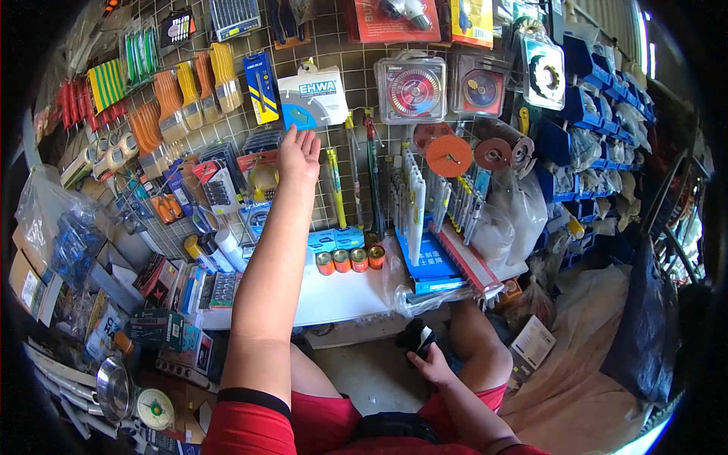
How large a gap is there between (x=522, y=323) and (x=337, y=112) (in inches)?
33.17

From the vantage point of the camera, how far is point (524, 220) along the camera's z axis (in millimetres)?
590

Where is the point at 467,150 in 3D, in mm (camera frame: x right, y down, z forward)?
(231, -178, 460)

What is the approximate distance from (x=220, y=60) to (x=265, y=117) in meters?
0.182

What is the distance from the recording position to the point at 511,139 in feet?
1.522

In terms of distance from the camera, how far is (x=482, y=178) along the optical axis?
621 mm

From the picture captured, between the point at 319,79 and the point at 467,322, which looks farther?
the point at 467,322

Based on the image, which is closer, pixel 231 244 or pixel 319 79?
pixel 319 79

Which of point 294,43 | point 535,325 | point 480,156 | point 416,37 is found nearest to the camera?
point 416,37

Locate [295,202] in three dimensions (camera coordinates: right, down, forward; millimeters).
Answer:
(-102, -43, 340)

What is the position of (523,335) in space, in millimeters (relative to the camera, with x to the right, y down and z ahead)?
(521, 339, 572)

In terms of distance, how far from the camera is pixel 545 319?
631mm

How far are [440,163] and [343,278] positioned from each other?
1.576 ft

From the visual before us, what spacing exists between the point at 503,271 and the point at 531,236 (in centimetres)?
17.4

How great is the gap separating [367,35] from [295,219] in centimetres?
30.2

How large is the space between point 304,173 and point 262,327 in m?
0.243

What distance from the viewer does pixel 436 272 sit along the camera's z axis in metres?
0.688

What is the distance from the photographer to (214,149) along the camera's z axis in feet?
1.590

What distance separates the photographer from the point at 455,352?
0.644 metres

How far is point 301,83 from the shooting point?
413 mm

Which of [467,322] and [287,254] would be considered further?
[467,322]

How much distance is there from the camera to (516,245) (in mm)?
663

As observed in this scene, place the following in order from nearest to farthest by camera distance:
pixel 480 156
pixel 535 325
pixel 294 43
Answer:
pixel 294 43 < pixel 480 156 < pixel 535 325
